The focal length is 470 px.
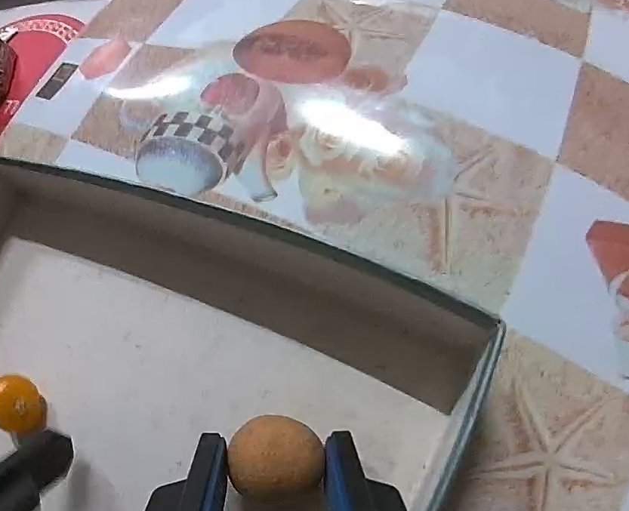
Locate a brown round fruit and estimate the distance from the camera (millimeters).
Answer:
[275,459], 104 millimeters

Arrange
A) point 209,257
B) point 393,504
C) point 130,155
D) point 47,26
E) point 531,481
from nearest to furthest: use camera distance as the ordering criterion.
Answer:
1. point 393,504
2. point 531,481
3. point 209,257
4. point 130,155
5. point 47,26

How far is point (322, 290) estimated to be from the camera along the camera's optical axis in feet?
0.453

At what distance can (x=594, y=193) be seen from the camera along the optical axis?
143 mm

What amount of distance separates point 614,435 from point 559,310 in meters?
0.043

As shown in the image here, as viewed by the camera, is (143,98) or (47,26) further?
(47,26)

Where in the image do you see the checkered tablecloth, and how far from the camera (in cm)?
(511,44), 17.3 cm

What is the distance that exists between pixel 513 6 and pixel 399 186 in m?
0.120

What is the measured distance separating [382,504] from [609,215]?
0.408 feet

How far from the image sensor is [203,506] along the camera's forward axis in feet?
0.259

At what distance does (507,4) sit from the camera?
0.184m

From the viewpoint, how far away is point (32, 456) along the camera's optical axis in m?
0.105

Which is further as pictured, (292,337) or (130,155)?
(130,155)

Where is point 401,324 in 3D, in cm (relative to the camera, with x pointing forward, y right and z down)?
(13.0, 2.5, 1.9)

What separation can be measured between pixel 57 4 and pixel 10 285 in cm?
161.4

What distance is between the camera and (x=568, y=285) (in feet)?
0.437

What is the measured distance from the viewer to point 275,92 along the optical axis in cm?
18.1

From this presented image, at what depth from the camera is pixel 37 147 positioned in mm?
201

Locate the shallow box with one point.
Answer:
(473, 402)

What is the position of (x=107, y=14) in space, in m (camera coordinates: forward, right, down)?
(0.235, -0.119, -0.152)
